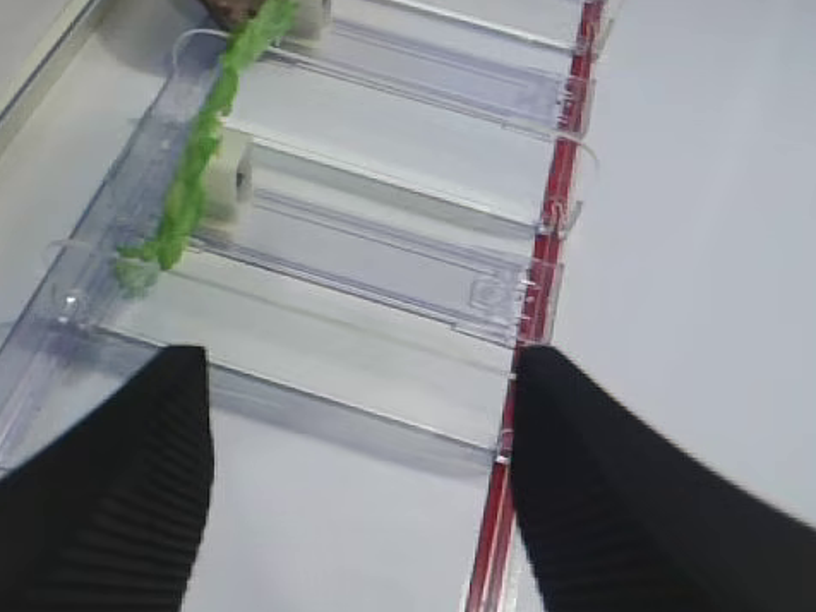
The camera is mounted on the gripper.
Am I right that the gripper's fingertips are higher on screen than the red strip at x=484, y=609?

Yes

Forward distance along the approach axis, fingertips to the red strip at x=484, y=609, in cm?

9.8 centimeters

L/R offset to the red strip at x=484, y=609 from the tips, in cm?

Right 3.8 centimeters

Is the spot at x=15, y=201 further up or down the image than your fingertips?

Up

